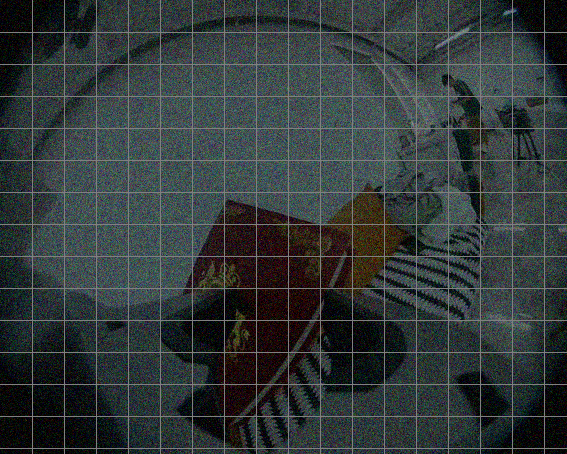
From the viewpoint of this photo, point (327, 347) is 41.0cm away.
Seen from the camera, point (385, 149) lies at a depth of 94.6cm.
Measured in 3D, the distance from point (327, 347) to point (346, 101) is 156.3cm.
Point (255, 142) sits 65.5cm from the camera.
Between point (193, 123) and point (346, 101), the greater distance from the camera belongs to point (346, 101).
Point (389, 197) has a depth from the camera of 71.8cm.
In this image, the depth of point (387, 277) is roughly 53.7cm.
